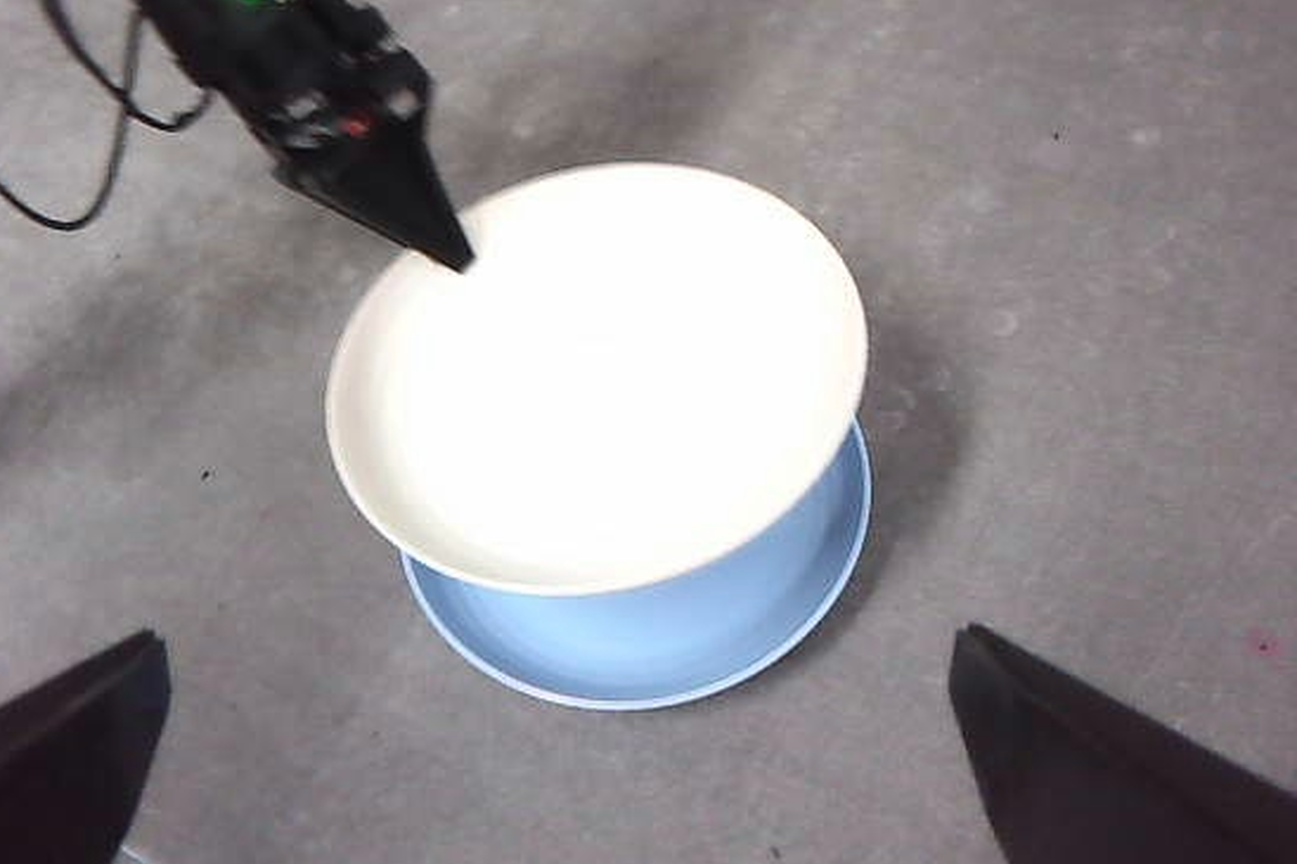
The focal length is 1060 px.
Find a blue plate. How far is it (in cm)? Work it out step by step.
Position in the image: (730, 635)
Endpoints: (460, 653), (865, 536)
Apparent span = sqrt((865 - 460)^2 + (653 - 536)^2) = 422 px
True span: about 16.5 cm
Distance from the camera = focal length * true span / apparent span = 1060 * 16.5 / 422 = 41.4 cm
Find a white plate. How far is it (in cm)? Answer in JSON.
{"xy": [597, 375], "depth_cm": 41.5}
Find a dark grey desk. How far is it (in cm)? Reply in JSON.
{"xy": [1108, 271], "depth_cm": 49.3}
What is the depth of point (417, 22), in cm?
69.7
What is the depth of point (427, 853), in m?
0.402
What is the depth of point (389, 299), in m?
0.432
